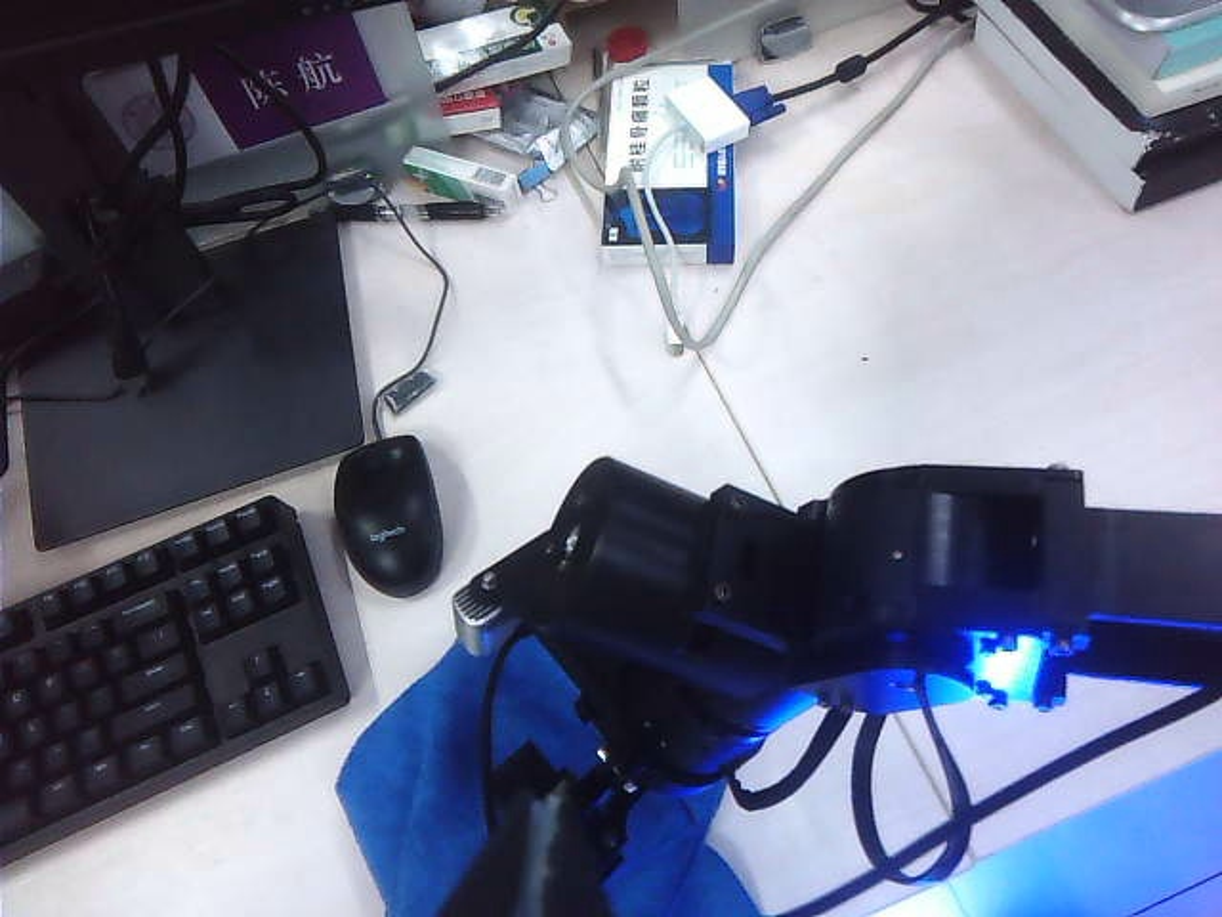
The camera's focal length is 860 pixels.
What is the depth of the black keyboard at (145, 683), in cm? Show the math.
Actual span ≈ 13.4 cm
Opposite edges: (97, 571), (187, 778)
Span in the image = √((187 − 97)² + (778 − 571)²) = 226 px
Depth = focal length × actual span / span in the image = 860 × 13.4 / 226 = 51.0 cm
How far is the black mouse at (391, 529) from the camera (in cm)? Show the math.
Actual span ≈ 10.4 cm
Opposite edges: (371, 444), (407, 597)
Span in the image = √((407 − 371)² + (597 − 444)²) = 157 px
Depth = focal length × actual span / span in the image = 860 × 10.4 / 157 = 57.0 cm
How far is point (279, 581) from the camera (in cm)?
50.5
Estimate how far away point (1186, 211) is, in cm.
61.7
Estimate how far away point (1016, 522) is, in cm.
23.4
